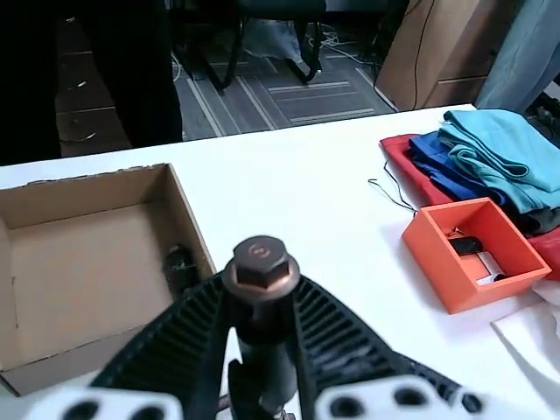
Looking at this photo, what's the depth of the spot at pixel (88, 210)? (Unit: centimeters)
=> 37.3
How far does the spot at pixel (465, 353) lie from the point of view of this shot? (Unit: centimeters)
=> 36.7
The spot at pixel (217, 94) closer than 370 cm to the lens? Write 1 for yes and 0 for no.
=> 1
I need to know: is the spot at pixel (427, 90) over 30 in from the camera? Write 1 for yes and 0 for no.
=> 1
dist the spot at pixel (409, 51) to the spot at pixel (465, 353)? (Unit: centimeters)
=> 162.8
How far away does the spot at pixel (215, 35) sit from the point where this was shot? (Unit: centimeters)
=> 182.0
